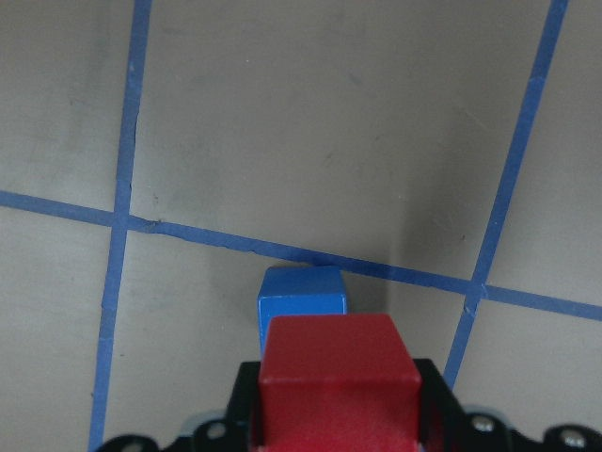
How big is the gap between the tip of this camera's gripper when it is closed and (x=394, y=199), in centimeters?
14.4

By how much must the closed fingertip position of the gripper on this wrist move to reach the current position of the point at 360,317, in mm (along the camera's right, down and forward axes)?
(11, -22, 15)

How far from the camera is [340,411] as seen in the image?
0.447 feet

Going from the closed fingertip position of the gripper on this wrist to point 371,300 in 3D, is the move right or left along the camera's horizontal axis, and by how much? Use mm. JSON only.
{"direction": "right", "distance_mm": 33}

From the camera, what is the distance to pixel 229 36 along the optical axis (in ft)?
0.83

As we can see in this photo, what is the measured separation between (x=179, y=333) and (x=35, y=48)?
0.645ft

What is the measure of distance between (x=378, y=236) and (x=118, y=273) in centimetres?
17.2

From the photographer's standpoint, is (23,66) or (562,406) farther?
(562,406)

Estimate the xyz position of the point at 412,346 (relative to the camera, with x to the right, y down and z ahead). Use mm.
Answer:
(75, 81, 297)

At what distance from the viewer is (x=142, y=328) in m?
0.29

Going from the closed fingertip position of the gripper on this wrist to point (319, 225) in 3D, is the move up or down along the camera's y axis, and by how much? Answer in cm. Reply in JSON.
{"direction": "up", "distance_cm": 5.9}

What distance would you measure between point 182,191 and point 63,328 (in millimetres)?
128

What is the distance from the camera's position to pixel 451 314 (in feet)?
0.96

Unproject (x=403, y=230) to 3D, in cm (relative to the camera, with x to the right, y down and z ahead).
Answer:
(6.5, 0.2, 27.9)

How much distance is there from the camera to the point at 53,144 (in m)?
0.27

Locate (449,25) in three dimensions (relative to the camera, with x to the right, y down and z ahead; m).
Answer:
(0.085, -0.117, 0.252)

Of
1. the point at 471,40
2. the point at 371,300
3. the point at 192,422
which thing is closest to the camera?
the point at 471,40

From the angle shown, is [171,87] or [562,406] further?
[562,406]

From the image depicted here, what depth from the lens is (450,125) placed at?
0.27 m

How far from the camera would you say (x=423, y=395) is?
0.446 ft

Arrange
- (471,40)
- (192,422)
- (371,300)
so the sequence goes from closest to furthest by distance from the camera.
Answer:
(471,40)
(371,300)
(192,422)

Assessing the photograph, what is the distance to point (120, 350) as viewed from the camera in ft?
0.98

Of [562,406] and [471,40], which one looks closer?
[471,40]

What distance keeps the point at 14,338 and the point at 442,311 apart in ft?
0.96

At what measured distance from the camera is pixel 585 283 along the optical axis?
0.939 feet

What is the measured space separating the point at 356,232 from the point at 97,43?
0.19 m

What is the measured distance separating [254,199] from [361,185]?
0.07m
